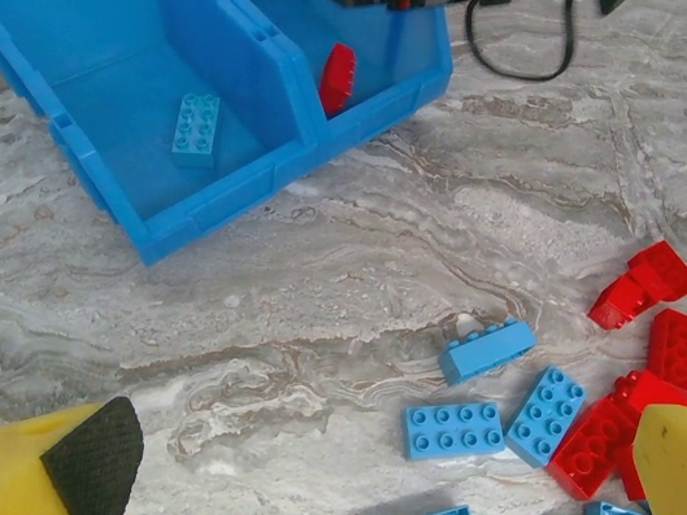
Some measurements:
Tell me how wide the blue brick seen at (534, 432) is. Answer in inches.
Just about 1.3 inches.
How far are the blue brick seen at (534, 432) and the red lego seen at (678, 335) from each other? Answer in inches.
Looks like 5.8 inches.
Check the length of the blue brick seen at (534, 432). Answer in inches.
Around 2.6 inches, longest side.
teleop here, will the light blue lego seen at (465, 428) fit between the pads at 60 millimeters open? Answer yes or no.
yes
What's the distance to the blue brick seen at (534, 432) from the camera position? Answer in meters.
About 0.342 meters from the camera.
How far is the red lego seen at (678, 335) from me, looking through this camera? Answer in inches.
It's roughly 15.4 inches from the lens.
